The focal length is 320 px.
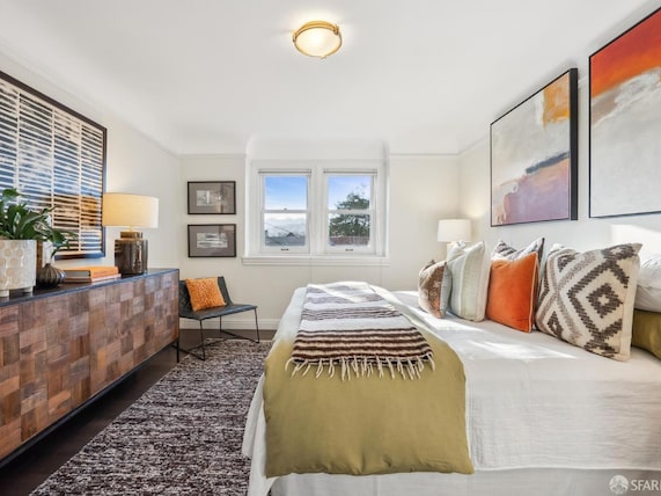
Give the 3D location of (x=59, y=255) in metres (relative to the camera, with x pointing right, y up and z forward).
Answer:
(-1.81, -0.05, 2.06)

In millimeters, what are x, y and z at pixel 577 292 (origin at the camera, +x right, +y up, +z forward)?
(1081, -196, 1452)

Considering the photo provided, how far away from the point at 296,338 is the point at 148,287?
1.65 meters

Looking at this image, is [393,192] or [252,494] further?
[393,192]

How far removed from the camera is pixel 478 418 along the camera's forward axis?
1187 millimetres

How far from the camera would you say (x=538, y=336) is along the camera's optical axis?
1567mm

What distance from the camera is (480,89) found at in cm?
273

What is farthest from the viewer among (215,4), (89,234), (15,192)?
(89,234)

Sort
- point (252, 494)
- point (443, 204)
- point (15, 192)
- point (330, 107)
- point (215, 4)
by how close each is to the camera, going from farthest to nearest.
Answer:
point (443, 204)
point (330, 107)
point (215, 4)
point (15, 192)
point (252, 494)

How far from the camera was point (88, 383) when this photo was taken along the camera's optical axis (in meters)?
1.75

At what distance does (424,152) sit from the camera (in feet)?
12.9

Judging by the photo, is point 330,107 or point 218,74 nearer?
point 218,74

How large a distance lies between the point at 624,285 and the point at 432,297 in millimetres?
869

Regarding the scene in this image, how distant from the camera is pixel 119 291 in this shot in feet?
6.70

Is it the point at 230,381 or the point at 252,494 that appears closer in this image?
the point at 252,494

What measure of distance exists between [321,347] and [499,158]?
2.49 metres

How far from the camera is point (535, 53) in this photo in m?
2.20

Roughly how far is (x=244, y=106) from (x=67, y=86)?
4.50 feet

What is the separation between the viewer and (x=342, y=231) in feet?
14.0

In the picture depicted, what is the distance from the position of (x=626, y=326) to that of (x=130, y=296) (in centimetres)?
269

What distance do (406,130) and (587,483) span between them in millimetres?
3344

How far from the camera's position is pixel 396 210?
3.97 meters

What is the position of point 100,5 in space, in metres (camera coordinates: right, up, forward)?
(-1.26, 1.32, 1.69)
